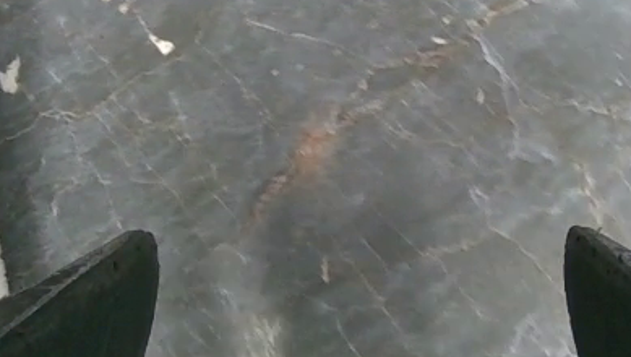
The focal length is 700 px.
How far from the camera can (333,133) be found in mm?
215

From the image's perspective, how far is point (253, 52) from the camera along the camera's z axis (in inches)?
8.57

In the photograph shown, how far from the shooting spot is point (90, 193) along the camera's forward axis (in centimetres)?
21.7

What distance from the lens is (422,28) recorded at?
0.707ft

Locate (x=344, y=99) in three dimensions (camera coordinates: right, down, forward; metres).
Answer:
(0.009, -0.024, 0.215)

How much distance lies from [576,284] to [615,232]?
0.080 metres

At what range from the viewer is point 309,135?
0.215 meters

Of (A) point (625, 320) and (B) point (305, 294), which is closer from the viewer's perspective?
(A) point (625, 320)

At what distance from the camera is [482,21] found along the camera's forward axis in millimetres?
215

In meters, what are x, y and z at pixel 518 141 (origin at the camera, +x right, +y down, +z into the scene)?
(0.063, -0.011, 0.212)

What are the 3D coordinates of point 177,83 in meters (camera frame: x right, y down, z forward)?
(-0.042, -0.029, 0.218)

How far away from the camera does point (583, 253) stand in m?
0.136

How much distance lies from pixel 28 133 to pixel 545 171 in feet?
0.519

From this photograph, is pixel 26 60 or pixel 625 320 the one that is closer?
pixel 625 320

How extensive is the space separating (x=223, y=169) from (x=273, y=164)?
15 millimetres

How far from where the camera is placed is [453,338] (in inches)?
8.23

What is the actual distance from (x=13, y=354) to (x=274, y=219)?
0.407 ft

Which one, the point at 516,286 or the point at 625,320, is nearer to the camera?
the point at 625,320

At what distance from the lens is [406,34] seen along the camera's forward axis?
21.6cm

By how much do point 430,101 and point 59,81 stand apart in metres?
0.114
